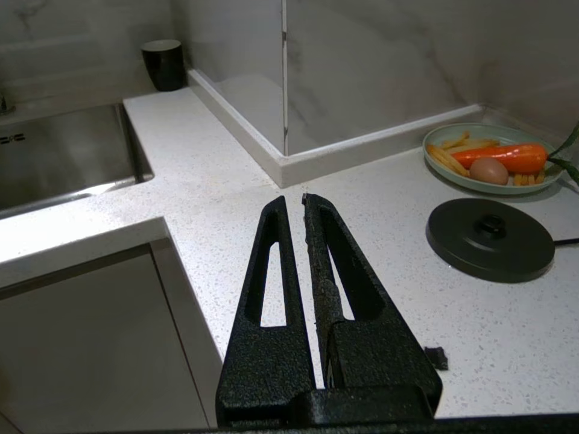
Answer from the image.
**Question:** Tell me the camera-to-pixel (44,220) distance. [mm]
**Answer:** 517 mm

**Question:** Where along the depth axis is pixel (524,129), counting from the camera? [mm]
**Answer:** 647 mm

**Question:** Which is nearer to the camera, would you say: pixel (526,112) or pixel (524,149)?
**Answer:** pixel (524,149)

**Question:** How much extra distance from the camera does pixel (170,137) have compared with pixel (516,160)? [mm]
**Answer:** 150 mm

